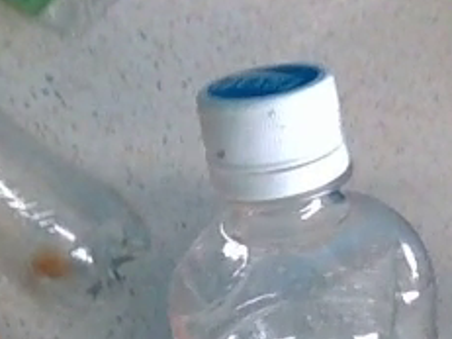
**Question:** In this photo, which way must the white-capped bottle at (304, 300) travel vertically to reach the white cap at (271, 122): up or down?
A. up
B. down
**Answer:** A.

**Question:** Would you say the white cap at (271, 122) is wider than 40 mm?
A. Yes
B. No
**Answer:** B.

